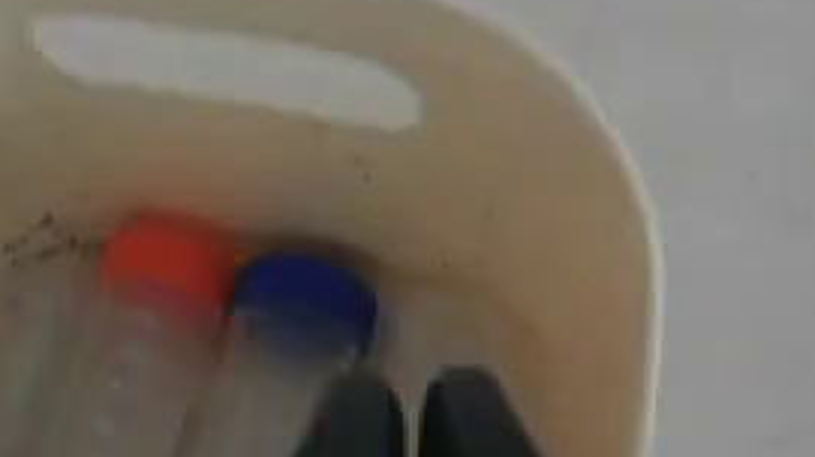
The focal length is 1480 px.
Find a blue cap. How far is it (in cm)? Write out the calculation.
Location: (299, 299)
Edge pixels: (232, 298), (376, 305)
Size in the image = √((376 - 232)² + (305 - 298)²) = 144 px
Real size ≈ 3.6 cm
Distance = focal length · real size / size in the image = 1480 · 3.6 / 144 = 37.0 cm
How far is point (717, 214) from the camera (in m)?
0.376
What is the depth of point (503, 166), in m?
0.282
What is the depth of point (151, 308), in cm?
37.4
